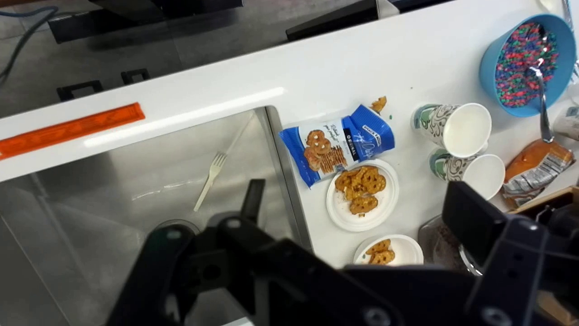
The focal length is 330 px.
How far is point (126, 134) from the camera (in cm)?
51.0
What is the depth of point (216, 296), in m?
0.810
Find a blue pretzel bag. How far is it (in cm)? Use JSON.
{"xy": [330, 144], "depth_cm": 54.7}
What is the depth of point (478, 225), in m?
0.132
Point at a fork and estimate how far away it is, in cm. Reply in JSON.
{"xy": [220, 159], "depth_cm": 75.2}
